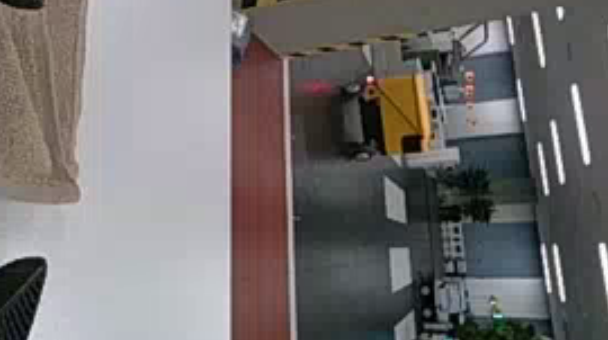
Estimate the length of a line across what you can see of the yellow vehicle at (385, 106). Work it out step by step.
True size ≈ 69.2 cm
Edges: (383, 80), (390, 154)
Size in pixels = √((390 − 383)² + (154 − 80)²) = 74 px
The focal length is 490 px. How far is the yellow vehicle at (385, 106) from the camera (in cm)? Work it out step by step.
Distance from the camera = focal length × true size / size in pixels = 490 × 69.2 / 74 = 458.2 cm
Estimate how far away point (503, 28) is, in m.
13.262
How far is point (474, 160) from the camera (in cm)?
1402.1
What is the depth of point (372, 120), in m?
4.636
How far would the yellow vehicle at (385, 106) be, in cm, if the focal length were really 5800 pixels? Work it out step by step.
Distance from the camera = focal length × true size / size in pixels = 5800 × 69.2 / 74 = 5423.8 cm
